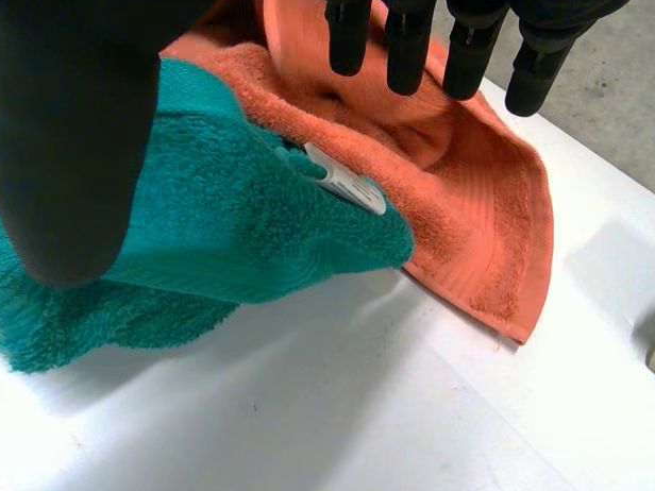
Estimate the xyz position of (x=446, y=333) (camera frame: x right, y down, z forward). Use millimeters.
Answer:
(69, 51, 243)

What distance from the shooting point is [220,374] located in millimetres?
180

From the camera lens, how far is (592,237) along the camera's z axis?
40.5cm

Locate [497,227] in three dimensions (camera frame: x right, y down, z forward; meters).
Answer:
(0.113, -0.012, 0.277)

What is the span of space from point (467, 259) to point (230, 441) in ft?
0.58

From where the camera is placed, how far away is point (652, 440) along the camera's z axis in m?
0.25

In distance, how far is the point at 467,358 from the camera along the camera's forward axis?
238 mm

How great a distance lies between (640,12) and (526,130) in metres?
0.20

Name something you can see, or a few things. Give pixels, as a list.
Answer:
- white tag (349,185)

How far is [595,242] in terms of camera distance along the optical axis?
0.40 m

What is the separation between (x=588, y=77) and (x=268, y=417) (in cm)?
65.6

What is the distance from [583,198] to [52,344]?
1.665ft

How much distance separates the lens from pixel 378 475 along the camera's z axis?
17.7 centimetres

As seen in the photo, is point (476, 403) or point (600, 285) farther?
point (600, 285)

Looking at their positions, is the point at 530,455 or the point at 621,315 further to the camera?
the point at 621,315

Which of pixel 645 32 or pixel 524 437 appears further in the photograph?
pixel 645 32

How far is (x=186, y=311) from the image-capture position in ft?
0.56

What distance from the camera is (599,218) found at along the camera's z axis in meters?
0.44
